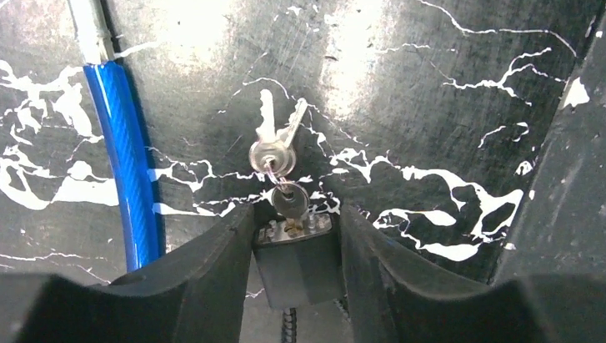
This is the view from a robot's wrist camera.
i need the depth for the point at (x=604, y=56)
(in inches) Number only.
5.9
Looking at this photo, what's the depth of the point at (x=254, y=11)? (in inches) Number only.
5.1
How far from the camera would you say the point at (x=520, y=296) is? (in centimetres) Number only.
3.3
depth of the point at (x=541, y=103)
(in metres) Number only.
0.151
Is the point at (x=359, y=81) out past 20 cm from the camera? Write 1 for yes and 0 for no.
0
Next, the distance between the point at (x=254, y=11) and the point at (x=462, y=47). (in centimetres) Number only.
8.1
